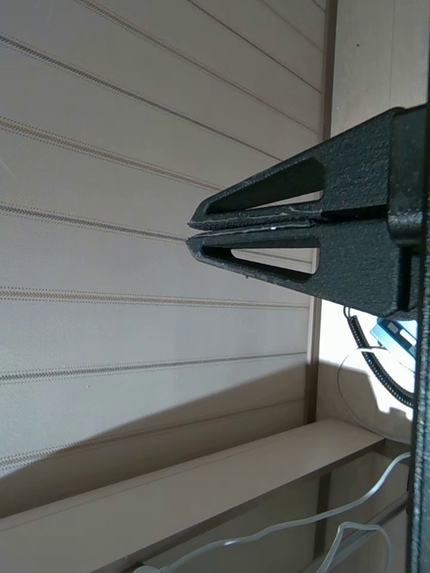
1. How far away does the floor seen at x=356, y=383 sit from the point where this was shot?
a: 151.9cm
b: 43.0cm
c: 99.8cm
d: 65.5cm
c
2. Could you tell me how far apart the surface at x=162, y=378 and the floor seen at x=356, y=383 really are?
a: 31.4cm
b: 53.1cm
b
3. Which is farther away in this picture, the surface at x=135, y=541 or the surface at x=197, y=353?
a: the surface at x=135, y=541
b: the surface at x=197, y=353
b
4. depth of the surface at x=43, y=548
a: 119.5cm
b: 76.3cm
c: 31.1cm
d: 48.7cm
d
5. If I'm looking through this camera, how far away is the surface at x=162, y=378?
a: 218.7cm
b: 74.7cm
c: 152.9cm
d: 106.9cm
b
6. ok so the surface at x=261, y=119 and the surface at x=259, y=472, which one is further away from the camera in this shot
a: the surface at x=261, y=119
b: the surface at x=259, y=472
a
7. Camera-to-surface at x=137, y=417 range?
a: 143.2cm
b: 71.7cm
b
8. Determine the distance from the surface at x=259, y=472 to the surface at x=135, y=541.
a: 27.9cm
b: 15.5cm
a
